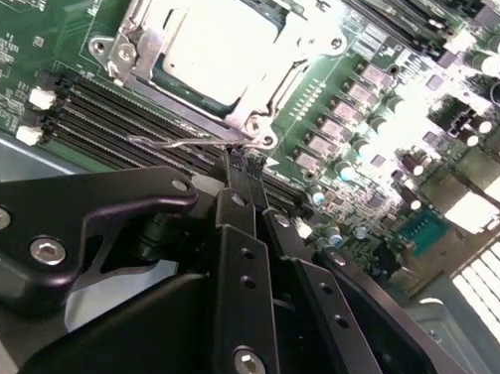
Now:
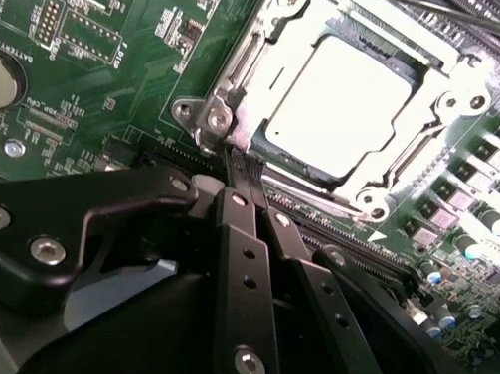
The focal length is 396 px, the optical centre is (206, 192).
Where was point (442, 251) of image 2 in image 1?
[327, 177]
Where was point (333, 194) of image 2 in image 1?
[226, 122]
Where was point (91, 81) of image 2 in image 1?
[22, 21]
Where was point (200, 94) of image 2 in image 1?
[110, 33]
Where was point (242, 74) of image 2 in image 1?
[140, 15]
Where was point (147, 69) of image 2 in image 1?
[66, 12]
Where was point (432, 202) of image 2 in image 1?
[312, 131]
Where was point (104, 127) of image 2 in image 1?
[36, 61]
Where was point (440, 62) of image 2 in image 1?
[303, 9]
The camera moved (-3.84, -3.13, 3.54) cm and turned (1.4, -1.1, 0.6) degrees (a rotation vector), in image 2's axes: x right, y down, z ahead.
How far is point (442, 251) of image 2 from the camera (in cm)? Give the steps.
Same point in image 1: (327, 177)
Lens distortion: small
Without the rotation = (327, 177) rotated by (-1.4, 1.1, -0.6) degrees = (335, 185)
Parallax in x = 335 - 442 = -107 px
Pixels from centre = 335 - 206 = 129 px
Depth = (focal length * move right - pixels from centre * move ahead) / parallax = (396 * (-3.84) - 129 * 3.54) / (-107) = (-1520.64 - 456.66) / (-107) = -1977.3 / (-107) = 18.5 cm
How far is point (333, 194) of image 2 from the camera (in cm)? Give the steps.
Same point in image 1: (226, 122)
Lens distortion: small
Without the rotation = (226, 122) rotated by (-1.4, 1.1, -0.6) degrees = (233, 132)
Parallax in x = 233 - 333 = -100 px
Pixels from centre = 233 - 206 = 27 px
Depth = (focal length * move right - pixels from centre * move ahead) / parallax = (396 * (-3.84) - 27 * 3.54) / (-100) = (-1520.64 - 95.58) / (-100) = -1616.22 / (-100) = 16.2 cm
